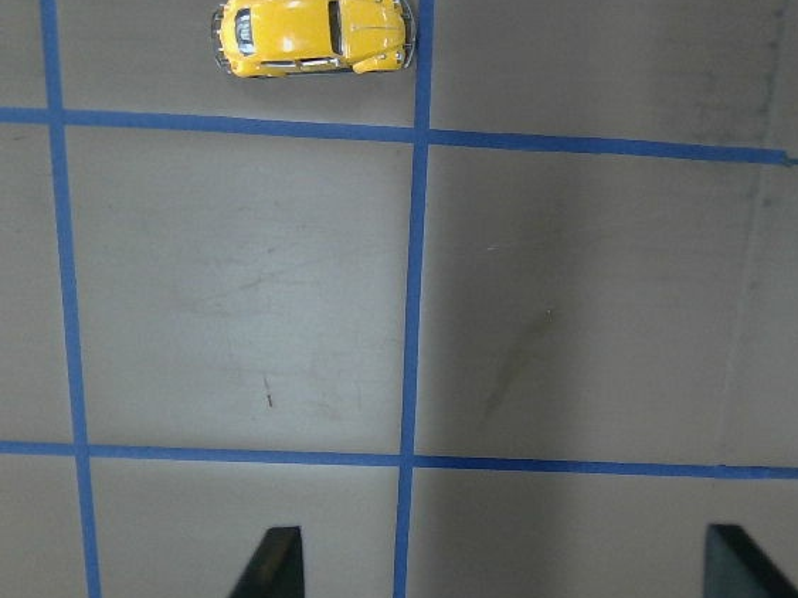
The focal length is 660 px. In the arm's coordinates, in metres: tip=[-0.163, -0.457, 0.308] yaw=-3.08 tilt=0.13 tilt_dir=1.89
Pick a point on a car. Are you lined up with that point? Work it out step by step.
Car: at (301, 33)
Spot straight below the gripper: (460, 282)
Error right in the image ~ -0.094 m
Error up in the image ~ 0.160 m
Image right, in the arm's axes = (cos(yaw), sin(yaw)) = (cos(-3.08), sin(-3.08)) = (-0.998, -0.062)
Image up, in the arm's axes = (-sin(yaw), cos(yaw)) = (0.062, -0.998)
Move = error right * image right + error up * image up = -0.094 * (-0.998, -0.062) + 0.160 * (0.062, -0.998) = (0.104, -0.154) m
Goal = tip + move = (-0.163, -0.457) + (0.104, -0.154) = (-0.059, -0.611) m
Distance to move = sqrt(0.104**2 + (-0.154)**2) = 0.186 m
Lined up (within 0.02 m)? 0.186 >= 0.02, so no
